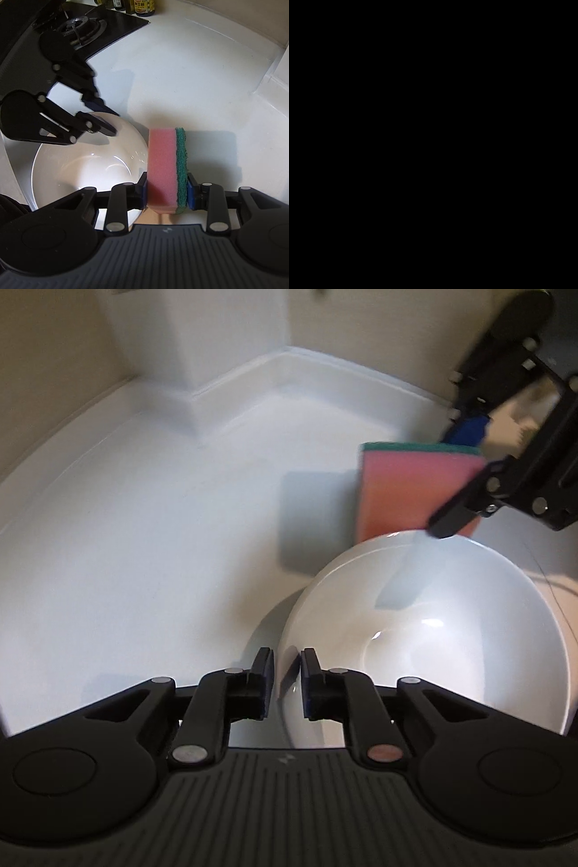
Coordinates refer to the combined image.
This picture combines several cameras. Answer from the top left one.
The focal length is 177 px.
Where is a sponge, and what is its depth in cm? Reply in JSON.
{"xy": [166, 165], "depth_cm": 12.6}
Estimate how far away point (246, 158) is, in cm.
25.9
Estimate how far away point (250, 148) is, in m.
0.266
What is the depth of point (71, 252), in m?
0.039
